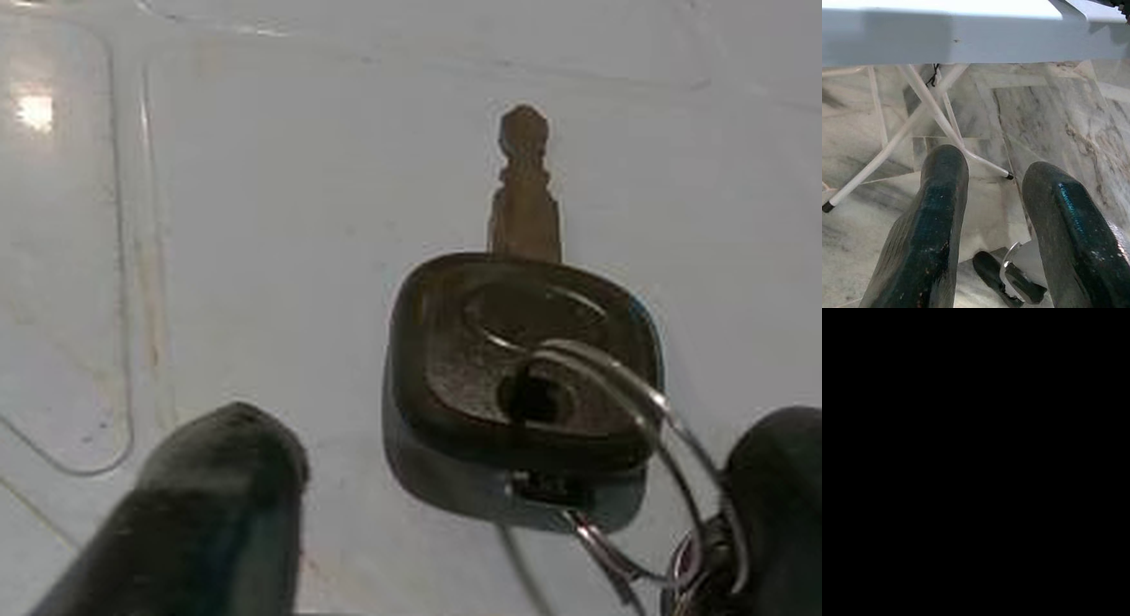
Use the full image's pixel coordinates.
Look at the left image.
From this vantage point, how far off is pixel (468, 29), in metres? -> 0.189 metres
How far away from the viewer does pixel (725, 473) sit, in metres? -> 0.107 metres
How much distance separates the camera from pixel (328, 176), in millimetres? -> 152 millimetres
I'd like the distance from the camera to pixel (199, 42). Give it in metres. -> 0.172 metres
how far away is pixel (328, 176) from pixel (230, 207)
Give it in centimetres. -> 1.6 centimetres
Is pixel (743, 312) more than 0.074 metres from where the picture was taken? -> Yes
